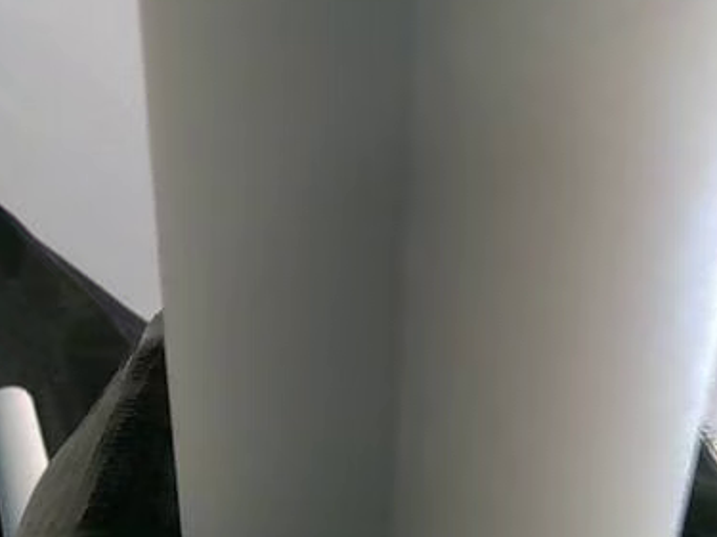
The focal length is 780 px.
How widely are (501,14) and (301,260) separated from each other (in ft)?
0.067

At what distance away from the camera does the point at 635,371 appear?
2.20 inches

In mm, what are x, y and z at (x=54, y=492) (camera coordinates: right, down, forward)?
(-26, 19, 64)

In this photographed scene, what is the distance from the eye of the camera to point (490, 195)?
5.0 centimetres

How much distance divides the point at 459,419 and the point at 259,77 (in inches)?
1.08

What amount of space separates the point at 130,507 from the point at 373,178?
3.4 centimetres

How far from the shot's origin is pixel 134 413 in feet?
0.221

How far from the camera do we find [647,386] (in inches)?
2.24

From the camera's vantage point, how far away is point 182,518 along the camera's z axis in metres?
0.062

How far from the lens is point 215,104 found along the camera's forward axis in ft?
0.166

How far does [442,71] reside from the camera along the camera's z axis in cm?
4.8

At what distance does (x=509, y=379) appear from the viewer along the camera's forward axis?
5.5cm

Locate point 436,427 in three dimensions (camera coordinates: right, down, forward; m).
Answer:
(0.005, 0.011, 0.056)

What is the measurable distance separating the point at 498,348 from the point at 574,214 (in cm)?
1.0

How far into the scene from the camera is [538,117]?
4.9cm

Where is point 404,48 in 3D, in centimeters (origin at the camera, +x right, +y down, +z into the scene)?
(0.3, -1.4, 4.7)
